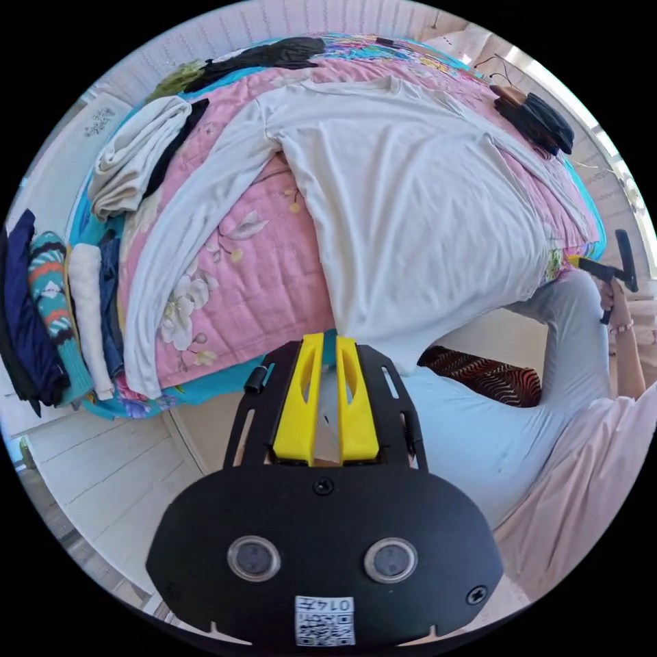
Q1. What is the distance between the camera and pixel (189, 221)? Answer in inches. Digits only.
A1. 9.6

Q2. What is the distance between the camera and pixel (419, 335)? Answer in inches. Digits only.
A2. 12.5

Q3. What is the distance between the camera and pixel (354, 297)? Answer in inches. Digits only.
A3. 10.2

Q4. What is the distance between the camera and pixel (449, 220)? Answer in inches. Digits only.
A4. 9.6

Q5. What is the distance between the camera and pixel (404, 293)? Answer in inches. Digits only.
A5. 10.5

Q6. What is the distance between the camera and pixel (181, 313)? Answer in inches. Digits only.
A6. 10.5

